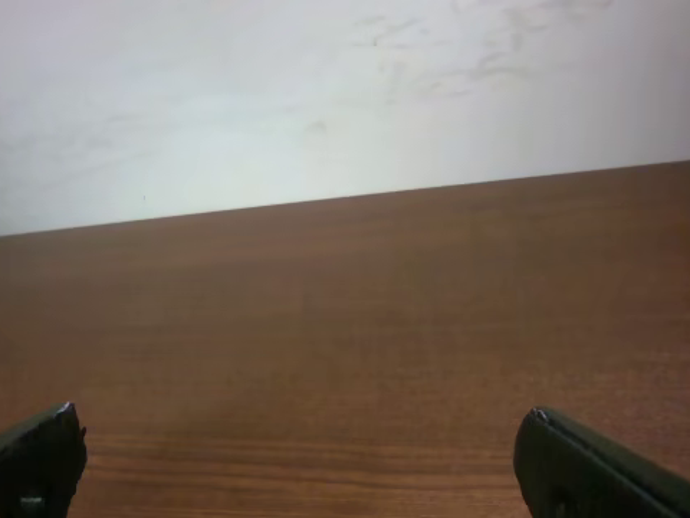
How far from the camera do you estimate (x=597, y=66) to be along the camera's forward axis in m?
0.532

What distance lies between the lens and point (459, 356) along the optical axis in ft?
1.134

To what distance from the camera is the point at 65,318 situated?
1.494 ft

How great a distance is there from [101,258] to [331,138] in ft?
1.077

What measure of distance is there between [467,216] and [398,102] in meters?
0.158

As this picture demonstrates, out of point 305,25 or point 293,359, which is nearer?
point 293,359

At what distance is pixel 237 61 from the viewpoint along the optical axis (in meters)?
0.540

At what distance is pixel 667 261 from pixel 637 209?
9.8cm

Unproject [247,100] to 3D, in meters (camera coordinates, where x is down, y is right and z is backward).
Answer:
(-0.195, -0.120, -0.562)

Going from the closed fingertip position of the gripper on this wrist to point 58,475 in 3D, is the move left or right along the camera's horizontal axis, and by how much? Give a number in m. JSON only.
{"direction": "left", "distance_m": 0.043}

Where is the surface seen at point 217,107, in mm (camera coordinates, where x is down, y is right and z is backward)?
(-189, -159, -568)

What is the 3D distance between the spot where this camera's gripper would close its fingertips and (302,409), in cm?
23.5

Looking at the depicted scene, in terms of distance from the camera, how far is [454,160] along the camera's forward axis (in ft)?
1.944

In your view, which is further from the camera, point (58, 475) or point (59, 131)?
point (59, 131)

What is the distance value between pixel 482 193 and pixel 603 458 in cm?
52.8

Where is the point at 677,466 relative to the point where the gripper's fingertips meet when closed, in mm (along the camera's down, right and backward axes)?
(74, 182, -165)

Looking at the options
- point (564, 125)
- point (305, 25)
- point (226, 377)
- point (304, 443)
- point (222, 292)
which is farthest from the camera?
point (564, 125)

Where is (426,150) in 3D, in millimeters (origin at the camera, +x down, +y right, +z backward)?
(-134, 99, -587)

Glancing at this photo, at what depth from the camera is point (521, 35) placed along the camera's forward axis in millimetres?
518

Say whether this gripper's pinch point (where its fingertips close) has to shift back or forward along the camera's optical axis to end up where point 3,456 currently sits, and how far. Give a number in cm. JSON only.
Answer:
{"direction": "back", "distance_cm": 2.9}

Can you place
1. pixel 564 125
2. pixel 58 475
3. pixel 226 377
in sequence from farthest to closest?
pixel 564 125 → pixel 226 377 → pixel 58 475

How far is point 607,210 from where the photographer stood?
1.642 feet

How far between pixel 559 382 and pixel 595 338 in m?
0.053

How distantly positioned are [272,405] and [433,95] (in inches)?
15.80

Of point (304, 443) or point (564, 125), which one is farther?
point (564, 125)

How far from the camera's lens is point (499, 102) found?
0.556m

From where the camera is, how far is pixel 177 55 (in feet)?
1.763
